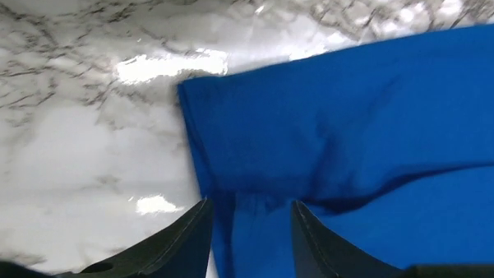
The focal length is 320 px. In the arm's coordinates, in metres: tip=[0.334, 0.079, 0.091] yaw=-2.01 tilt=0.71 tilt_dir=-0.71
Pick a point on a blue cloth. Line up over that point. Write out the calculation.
Blue cloth: at (397, 135)
Spot straight below the gripper: (232, 176)
Error right in the image ≈ 0.122 m
Error up in the image ≈ 0.024 m
Image right, in the arm's axes = (cos(yaw), sin(yaw)) = (cos(-2.01), sin(-2.01)) = (-0.425, -0.905)
Image up, in the arm's axes = (-sin(yaw), cos(yaw)) = (0.905, -0.425)
Move = error right · image right + error up · image up = 0.122 · (-0.425, -0.905) + 0.024 · (0.905, -0.425) = (-0.030, -0.121) m
Target = tip + move = (0.334, 0.079) + (-0.030, -0.121) = (0.304, -0.042) m
Distance to move = √((-0.030)² + (-0.121)²) = 0.125 m
Lined up before the move (within 0.02 m)? 0.125 ≥ 0.02, so no
